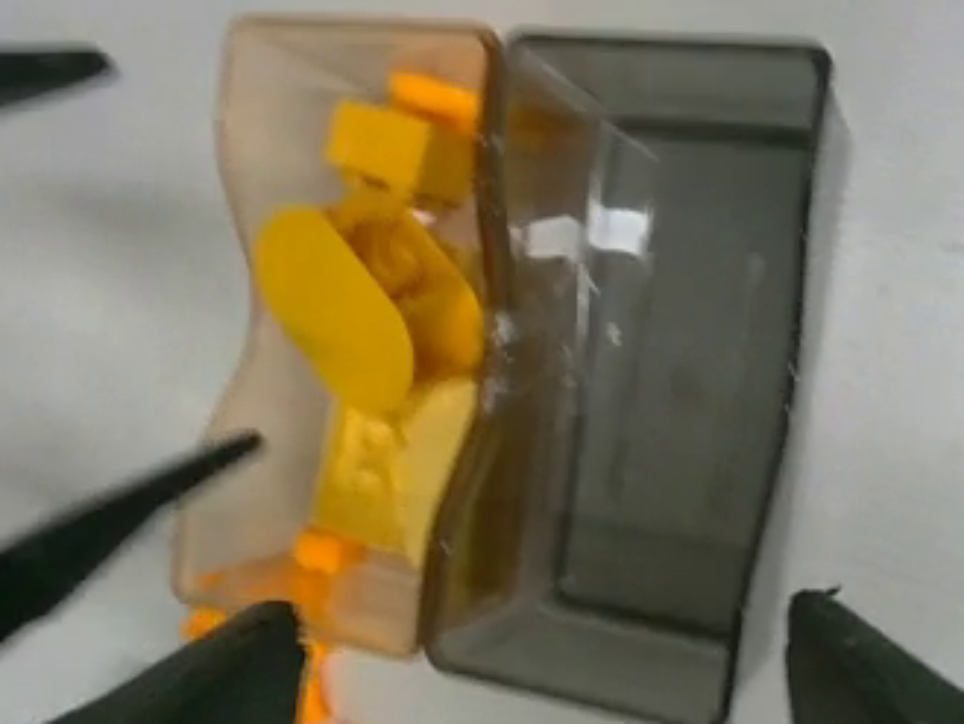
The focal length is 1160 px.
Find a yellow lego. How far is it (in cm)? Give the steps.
Pixel: (385, 148)
Opposite edges: (388, 191), (414, 116)
Apparent span = sqrt((414 - 388)^2 + (191 - 116)^2) = 79 px
Actual span ≈ 2.2 cm
Depth = focal length * actual span / apparent span = 1160 * 2.2 / 79 = 32.3 cm
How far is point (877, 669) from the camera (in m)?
0.112
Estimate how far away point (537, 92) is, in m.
0.294
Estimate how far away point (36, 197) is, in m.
0.414
